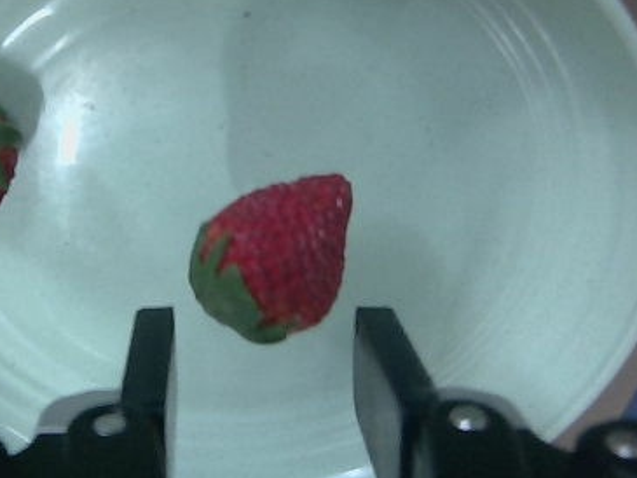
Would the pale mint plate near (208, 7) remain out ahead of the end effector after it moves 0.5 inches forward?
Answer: yes
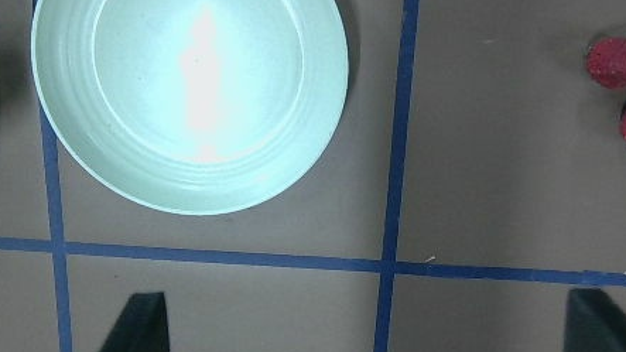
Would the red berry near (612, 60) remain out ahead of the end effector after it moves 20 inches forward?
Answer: no
